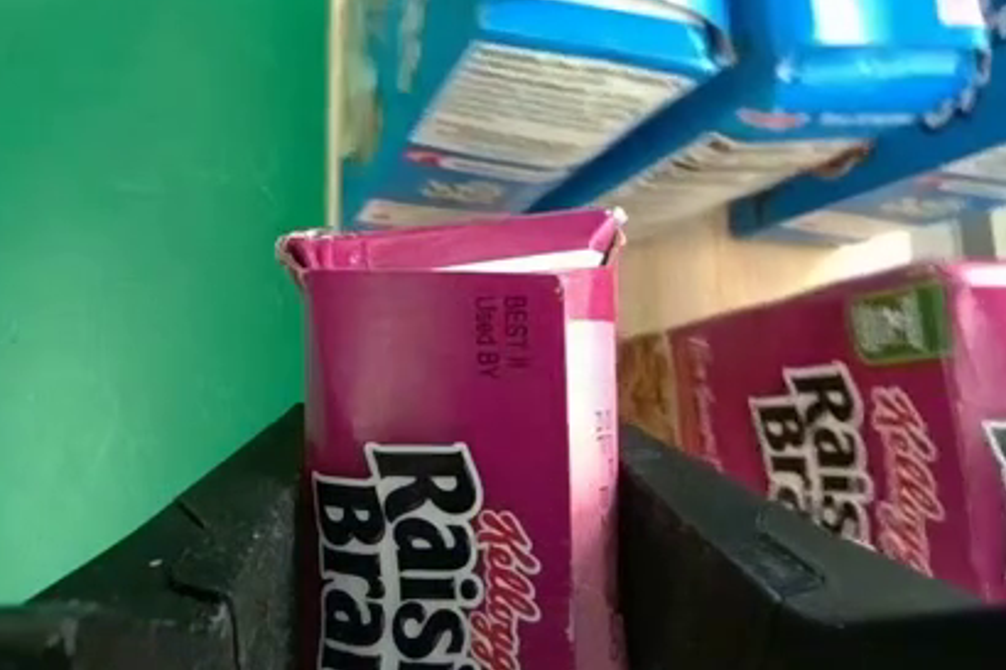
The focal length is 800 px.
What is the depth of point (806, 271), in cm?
25.8
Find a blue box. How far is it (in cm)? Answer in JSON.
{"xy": [860, 33], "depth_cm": 12.3}
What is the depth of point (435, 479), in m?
0.080
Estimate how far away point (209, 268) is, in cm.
36.6
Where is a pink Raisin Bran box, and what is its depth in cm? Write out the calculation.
Location: (460, 619)
Endpoints: (309, 491), (613, 482)
Size in pixels = √((613 - 309)² + (491 - 482)²) = 304 px
Real size ≈ 3.1 cm
Depth = focal length · real size / size in pixels = 800 · 3.1 / 304 = 8.2 cm
